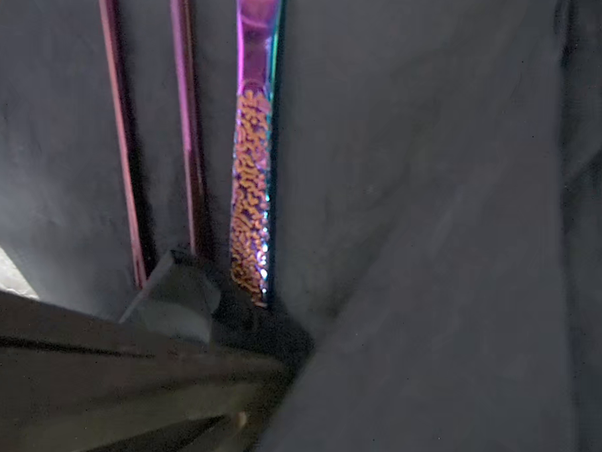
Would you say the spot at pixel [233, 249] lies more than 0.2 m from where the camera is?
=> no
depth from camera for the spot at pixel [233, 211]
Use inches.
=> 5 in
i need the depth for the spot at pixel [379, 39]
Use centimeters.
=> 10 cm
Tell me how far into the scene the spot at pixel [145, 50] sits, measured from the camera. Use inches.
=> 5 in
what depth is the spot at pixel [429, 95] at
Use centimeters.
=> 9 cm
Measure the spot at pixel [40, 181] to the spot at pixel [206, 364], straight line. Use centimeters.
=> 10 cm
